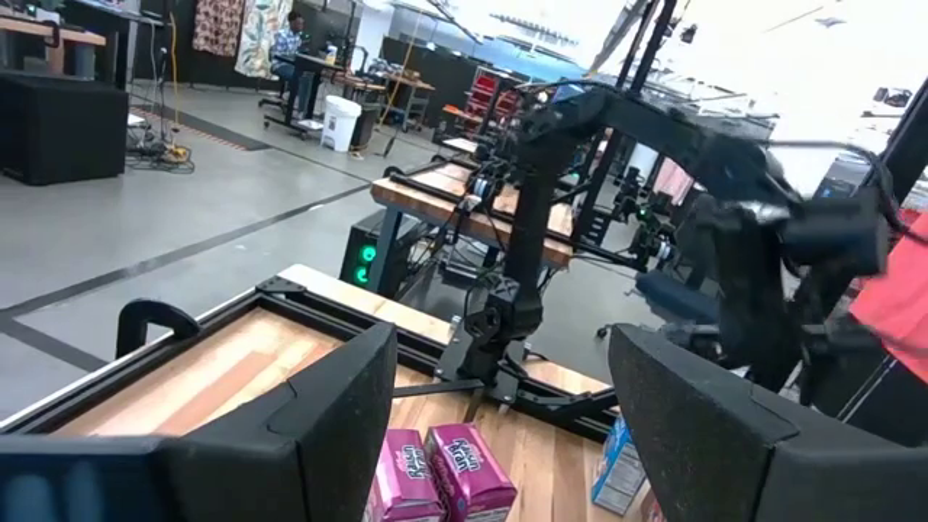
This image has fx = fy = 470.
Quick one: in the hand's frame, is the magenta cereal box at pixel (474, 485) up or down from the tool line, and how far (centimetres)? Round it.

down by 20 cm

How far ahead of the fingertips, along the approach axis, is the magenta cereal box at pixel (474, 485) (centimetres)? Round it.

16 cm

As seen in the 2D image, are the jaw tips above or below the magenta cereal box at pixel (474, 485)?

above

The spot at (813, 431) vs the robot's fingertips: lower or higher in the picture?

lower

